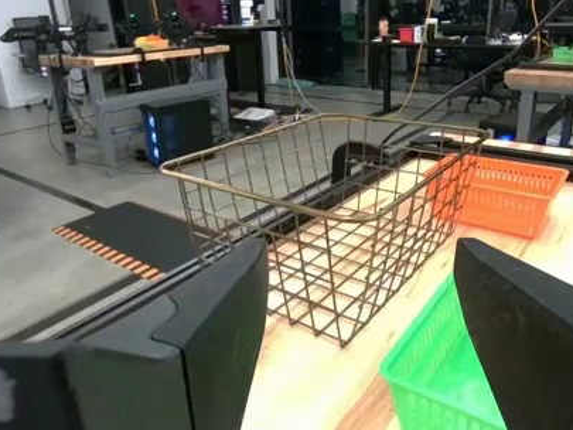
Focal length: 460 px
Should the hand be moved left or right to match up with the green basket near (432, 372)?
right
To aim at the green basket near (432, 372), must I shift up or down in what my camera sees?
down
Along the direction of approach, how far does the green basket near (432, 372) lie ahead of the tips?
152 millimetres
